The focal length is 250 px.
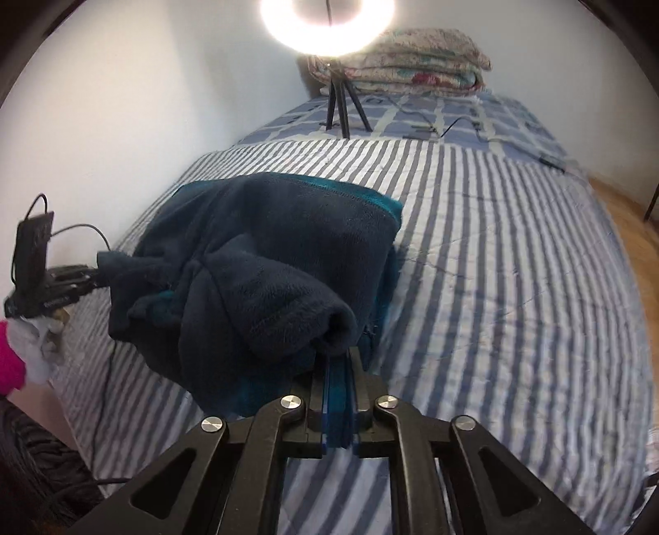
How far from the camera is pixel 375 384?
86 millimetres

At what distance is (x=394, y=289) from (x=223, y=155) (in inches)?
22.96

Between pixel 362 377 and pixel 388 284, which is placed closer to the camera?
pixel 362 377

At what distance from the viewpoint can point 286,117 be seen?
2.486 feet

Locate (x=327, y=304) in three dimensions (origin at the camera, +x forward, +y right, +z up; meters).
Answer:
(0.098, -0.001, -0.007)

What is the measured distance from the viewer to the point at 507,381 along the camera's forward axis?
152 millimetres

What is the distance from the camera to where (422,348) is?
0.187 m

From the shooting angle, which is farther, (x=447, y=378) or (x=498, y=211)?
(x=498, y=211)

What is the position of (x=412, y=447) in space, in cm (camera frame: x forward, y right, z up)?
(5.5, 2.2, -4.3)

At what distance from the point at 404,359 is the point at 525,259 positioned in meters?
0.182

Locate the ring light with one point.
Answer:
[327,24]

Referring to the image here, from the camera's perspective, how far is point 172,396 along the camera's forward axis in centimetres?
19.5

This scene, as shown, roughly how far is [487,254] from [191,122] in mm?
756

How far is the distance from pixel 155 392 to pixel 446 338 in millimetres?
284

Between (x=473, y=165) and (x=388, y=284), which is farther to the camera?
(x=473, y=165)

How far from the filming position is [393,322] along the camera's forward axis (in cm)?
20.7

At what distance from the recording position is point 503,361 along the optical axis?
16.3cm

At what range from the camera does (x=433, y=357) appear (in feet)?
0.592
